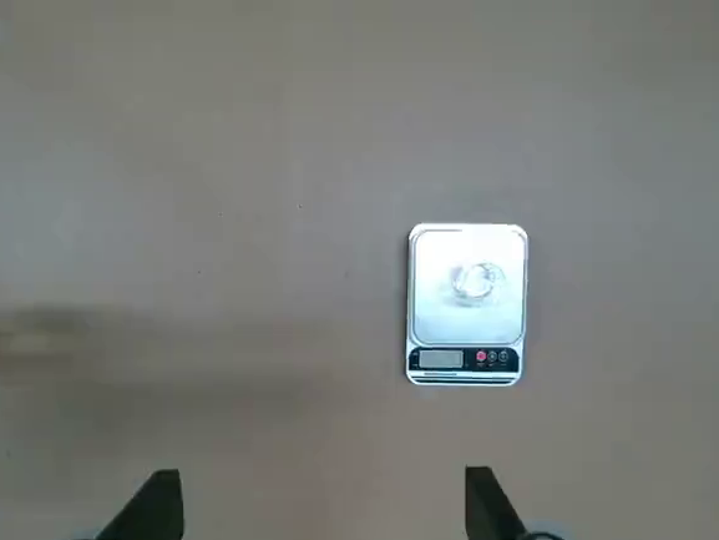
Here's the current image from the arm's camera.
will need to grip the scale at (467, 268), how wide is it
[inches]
~5.6 inches
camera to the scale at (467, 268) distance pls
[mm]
~585 millimetres
